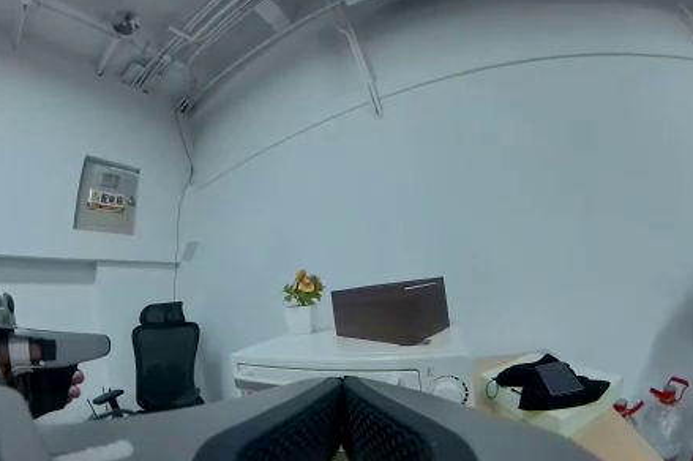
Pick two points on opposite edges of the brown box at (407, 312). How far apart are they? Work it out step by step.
Physical size ≈ 22.5 cm
Edges: (334, 322), (447, 308)
Apparent size = sqrt((447 - 334)^2 + (322 - 308)^2) = 114 px
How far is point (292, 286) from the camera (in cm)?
57.6
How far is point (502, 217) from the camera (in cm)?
92.6
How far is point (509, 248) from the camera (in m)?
0.91
